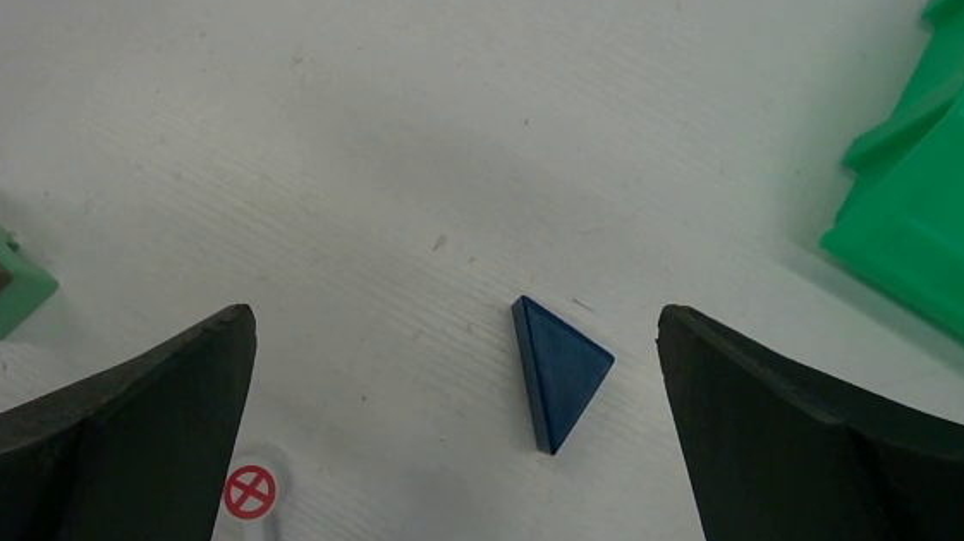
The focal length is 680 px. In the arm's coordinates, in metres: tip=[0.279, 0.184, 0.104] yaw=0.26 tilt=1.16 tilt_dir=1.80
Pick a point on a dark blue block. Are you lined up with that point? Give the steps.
Dark blue block: at (566, 364)
Going straight down, the gripper lands at: (447, 354)
Offset right in the picture ≈ 0.040 m
Offset up in the picture ≈ -0.005 m
Picture right, in the arm's axes = (cos(yaw), sin(yaw)) = (cos(0.26), sin(0.26)) = (0.966, 0.257)
Picture up, in the arm's axes = (-sin(yaw), cos(yaw)) = (-0.257, 0.966)
Move = offset right · picture right + offset up · picture up = 0.040 · (0.966, 0.257) + (-0.005) · (-0.257, 0.966) = (0.040, 0.005) m
Target = tip + move = (0.279, 0.184) + (0.040, 0.005) = (0.319, 0.189) m
Distance to move = √(0.040² + 0.005²) = 0.040 m
Lined up (within 0.02 m)? 0.040 ≥ 0.02, so no
